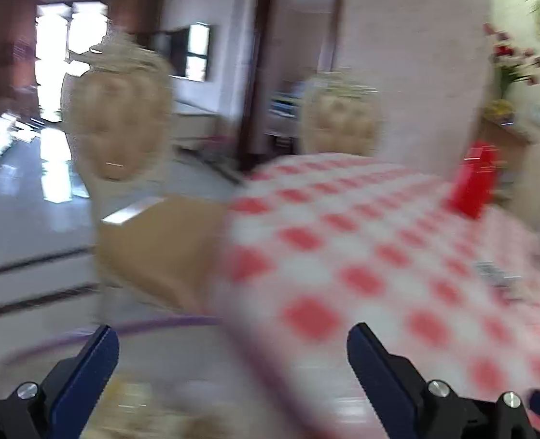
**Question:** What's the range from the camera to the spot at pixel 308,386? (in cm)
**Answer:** 22.8

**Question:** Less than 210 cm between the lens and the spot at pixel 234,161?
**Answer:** no

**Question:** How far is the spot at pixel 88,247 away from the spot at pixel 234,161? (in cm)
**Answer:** 177.9

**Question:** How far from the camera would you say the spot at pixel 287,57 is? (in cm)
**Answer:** 292.5

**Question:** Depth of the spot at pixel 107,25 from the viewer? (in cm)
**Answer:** 355.8

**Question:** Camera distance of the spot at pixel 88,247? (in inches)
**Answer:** 58.1

